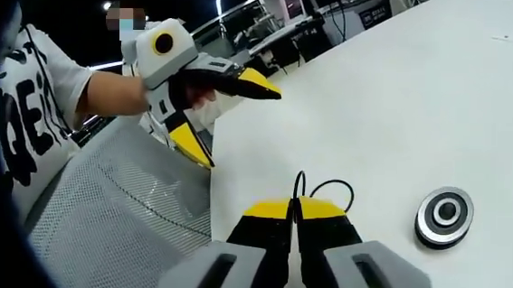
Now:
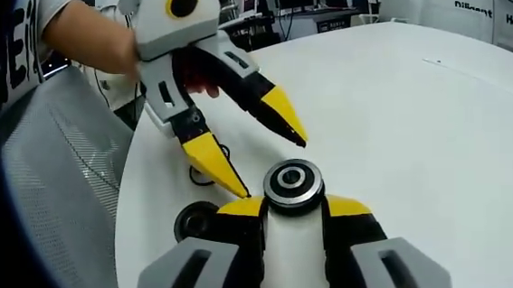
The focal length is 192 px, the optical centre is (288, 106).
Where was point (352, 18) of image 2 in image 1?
[391, 2]
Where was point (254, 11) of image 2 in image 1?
[304, 15]
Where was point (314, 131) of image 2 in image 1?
[437, 147]
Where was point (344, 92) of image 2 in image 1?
[443, 92]
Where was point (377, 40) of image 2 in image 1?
[437, 22]
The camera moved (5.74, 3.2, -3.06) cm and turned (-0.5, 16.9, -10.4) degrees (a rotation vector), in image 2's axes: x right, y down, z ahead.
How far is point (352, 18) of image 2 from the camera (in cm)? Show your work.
In image 1: (391, 2)
Lens distortion: too large to triangulate
Depth by eye ≈ 211.0 cm
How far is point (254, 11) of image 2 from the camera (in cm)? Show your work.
In image 1: (304, 15)
Lens distortion: too large to triangulate
Depth by eye ≈ 67.7 cm
